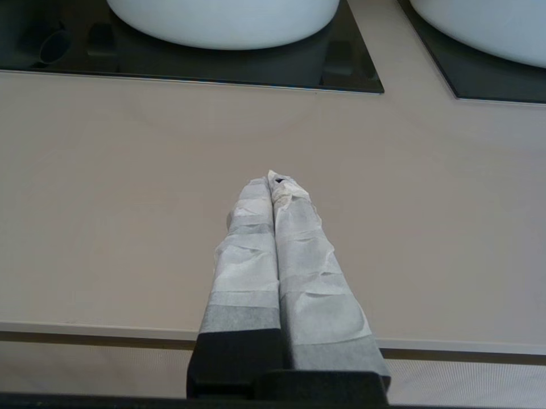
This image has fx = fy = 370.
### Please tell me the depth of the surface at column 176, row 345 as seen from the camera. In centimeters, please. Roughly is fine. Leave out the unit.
20

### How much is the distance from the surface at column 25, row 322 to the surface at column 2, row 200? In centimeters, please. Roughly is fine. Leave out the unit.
10

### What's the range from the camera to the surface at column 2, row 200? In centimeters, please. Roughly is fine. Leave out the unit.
25

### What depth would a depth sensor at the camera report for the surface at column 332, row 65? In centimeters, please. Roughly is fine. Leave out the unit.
41

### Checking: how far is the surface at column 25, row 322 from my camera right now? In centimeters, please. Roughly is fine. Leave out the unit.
20

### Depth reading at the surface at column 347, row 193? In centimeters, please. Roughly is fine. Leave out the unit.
29

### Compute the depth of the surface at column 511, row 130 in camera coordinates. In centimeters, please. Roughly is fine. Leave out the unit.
37

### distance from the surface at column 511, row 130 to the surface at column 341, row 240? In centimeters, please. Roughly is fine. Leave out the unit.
23

